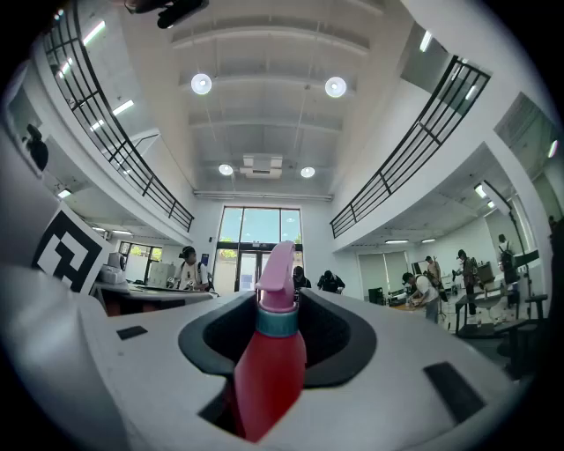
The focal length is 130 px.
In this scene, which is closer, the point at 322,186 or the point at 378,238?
the point at 378,238

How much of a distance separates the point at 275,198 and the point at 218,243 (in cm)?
255.6

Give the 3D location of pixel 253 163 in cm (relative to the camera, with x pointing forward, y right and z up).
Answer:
(356.8, -78.4, 175.1)

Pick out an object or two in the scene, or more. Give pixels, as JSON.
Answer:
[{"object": "spray bottle", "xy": [270, 371]}]

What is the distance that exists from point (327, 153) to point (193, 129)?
432.7 centimetres

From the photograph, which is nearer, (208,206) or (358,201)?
(358,201)

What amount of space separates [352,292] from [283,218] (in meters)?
3.458

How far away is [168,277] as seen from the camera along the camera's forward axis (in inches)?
126.76

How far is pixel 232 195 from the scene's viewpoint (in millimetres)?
4457

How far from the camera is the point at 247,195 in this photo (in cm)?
453.1

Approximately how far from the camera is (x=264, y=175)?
4221 millimetres

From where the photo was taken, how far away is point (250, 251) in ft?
13.934

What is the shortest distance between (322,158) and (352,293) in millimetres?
4627

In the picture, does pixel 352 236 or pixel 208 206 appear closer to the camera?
pixel 352 236

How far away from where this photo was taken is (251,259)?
4193 millimetres

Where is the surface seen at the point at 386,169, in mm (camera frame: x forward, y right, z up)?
(2191, 2161, 1128)

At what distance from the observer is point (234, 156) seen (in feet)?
13.457

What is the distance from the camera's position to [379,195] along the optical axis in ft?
8.117
